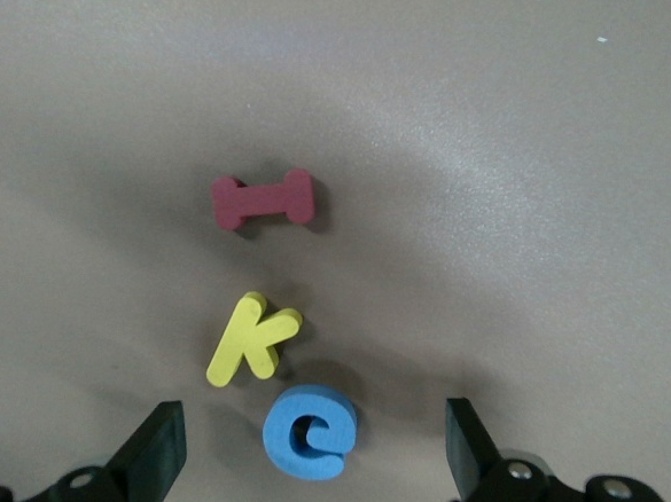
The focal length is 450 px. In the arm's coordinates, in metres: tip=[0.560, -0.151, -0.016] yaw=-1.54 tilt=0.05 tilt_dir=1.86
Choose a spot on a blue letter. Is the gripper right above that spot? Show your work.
Blue letter: pixel (318, 460)
Where the gripper would land: (316, 406)
Offset right in the picture ≈ 0.003 m
Offset up in the picture ≈ -0.008 m
Picture right, in the arm's axes = (cos(yaw), sin(yaw)) = (cos(-1.54), sin(-1.54)) = (0.031, -1.000)
Picture up, in the arm's axes = (-sin(yaw), cos(yaw)) = (1.000, 0.031)
Move = offset right × picture right + offset up × picture up = 0.003 × (0.031, -1.000) + (-0.008) × (1.000, 0.031) = (-0.008, -0.003) m
Goal = tip + move = (0.560, -0.151) + (-0.008, -0.003) = (0.552, -0.154) m
Length of the move = √((-0.008)² + (-0.003)²) = 0.009 m
Lined up (within 0.02 m)? 0.009 < 0.02, so yes
